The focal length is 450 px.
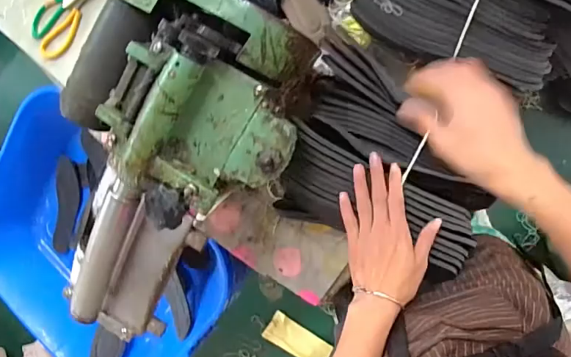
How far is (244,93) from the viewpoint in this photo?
430mm

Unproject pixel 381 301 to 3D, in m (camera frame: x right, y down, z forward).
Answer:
(0.099, 0.127, 0.446)

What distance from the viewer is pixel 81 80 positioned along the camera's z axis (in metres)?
0.484

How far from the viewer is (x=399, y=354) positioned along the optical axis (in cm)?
40.3

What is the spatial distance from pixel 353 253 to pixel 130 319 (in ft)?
0.910

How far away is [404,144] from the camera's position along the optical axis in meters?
0.512

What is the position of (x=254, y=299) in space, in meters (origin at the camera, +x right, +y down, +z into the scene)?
(-0.110, 0.398, 1.462)

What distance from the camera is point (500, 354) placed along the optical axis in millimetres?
366

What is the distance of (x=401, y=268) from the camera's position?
1.512ft

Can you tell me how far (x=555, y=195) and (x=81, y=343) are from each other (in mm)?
1011

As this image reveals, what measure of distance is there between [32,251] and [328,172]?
0.892m

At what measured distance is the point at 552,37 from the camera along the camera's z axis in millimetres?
445

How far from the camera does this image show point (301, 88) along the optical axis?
0.619 m

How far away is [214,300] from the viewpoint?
0.762m

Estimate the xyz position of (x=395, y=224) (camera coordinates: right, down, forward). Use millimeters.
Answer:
(120, 50, 482)
